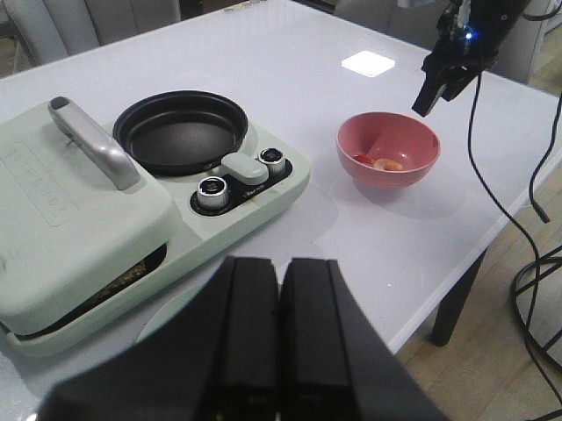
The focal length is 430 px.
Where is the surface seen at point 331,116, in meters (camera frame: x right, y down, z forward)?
(0.082, -0.124, 0.714)

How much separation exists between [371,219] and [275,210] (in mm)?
129

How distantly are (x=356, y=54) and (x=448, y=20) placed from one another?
1.462 feet

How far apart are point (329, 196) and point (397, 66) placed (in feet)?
1.35

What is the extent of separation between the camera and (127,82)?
78.5cm

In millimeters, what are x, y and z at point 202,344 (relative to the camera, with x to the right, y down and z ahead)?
(-14, 27, 76)

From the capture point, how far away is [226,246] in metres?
0.47

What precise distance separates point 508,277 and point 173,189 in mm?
1343

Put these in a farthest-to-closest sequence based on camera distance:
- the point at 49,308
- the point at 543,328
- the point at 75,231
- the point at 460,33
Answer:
the point at 543,328 > the point at 460,33 > the point at 75,231 > the point at 49,308

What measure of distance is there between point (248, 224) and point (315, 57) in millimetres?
518

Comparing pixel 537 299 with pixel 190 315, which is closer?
pixel 190 315

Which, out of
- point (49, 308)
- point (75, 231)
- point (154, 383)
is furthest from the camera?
point (75, 231)

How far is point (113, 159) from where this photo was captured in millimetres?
380

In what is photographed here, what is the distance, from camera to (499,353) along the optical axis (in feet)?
4.12

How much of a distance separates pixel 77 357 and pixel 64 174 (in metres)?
0.17

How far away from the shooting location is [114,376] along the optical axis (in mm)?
65

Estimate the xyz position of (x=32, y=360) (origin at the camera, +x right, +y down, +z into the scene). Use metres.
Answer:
(-0.230, 0.156, 0.399)

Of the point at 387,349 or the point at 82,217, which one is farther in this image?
the point at 82,217

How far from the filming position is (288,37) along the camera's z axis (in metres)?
0.95

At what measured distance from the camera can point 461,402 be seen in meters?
1.15

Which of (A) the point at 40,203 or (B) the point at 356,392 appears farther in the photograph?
(A) the point at 40,203

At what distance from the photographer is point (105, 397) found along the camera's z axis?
0.197 ft

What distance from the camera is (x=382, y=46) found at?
2.997ft
